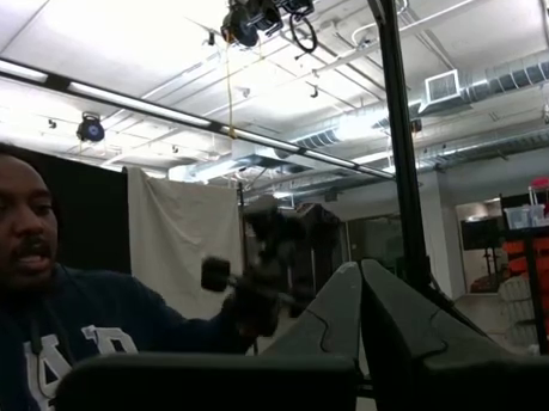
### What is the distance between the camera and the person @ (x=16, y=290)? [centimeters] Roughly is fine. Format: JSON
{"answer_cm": 57}

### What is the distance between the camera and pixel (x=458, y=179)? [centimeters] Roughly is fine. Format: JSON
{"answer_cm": 488}

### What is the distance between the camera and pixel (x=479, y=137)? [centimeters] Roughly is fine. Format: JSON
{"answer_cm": 458}

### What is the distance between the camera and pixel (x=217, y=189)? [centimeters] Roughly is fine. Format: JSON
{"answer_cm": 315}

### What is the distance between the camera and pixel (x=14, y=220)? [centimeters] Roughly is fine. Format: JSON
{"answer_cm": 58}

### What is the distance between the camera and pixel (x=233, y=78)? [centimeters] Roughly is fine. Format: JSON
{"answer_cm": 363}

